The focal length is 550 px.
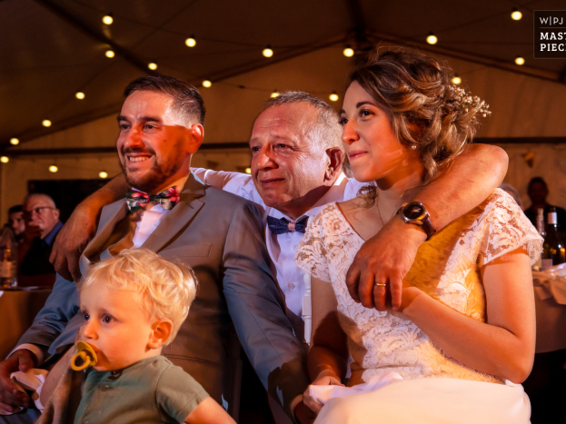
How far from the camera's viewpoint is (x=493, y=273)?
1.36 m

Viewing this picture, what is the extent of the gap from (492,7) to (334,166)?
6.94 m

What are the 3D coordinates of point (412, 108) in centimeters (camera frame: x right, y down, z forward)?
(34, -27, 146)

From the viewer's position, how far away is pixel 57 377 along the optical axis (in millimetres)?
1571

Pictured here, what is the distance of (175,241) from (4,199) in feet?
37.2

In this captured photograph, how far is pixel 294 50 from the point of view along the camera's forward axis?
10.8 metres

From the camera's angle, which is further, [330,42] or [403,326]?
[330,42]

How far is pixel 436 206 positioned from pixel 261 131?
96cm

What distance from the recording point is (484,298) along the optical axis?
4.61 ft

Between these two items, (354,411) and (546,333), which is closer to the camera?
(354,411)

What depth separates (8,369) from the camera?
1887 mm

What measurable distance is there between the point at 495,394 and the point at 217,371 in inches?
34.6

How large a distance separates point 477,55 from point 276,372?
383 inches

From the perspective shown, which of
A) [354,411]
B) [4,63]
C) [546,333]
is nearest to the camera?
[354,411]

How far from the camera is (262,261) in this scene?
1846 mm

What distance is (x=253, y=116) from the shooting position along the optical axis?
37.2 ft

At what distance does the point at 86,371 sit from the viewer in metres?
1.38

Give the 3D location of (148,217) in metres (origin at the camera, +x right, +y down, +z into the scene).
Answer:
(-0.49, 0.02, 2.02)

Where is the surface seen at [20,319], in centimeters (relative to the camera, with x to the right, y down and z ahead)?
(-169, 69, 355)

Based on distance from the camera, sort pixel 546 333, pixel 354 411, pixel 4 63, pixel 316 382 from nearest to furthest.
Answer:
1. pixel 354 411
2. pixel 316 382
3. pixel 546 333
4. pixel 4 63

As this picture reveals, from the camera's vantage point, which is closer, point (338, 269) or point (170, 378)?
point (170, 378)

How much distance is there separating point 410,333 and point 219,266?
0.73m

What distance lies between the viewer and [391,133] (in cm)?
148
